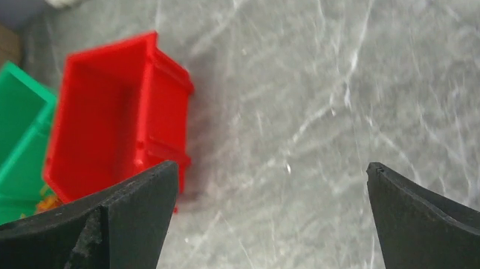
Prompt: Suppose a sheet of paper hides the photo's right half. Would most of the green bin near <7, 124> be hidden?
(A) no (B) yes
Response: A

Prompt: If the large red bin near <127, 89> were pushed directly toward the centre of the photo, which way would it move in the image, left or right?
(A) left (B) right
Response: B

